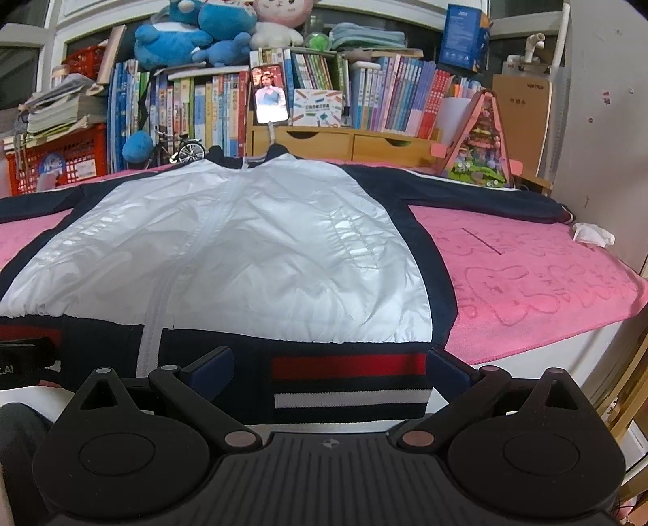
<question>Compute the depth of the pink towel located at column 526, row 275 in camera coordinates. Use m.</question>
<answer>The depth is 0.270 m.</answer>
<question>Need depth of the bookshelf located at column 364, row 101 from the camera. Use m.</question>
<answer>The camera is 0.650 m from the bookshelf located at column 364, row 101.</answer>
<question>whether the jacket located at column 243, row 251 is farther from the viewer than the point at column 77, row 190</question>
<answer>No.</answer>
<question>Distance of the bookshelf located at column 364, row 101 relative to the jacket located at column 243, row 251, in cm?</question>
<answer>Estimated: 61.1 cm.</answer>
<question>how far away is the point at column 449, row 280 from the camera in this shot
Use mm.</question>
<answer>About 224 mm.</answer>
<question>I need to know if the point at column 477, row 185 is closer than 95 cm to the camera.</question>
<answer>Yes.</answer>
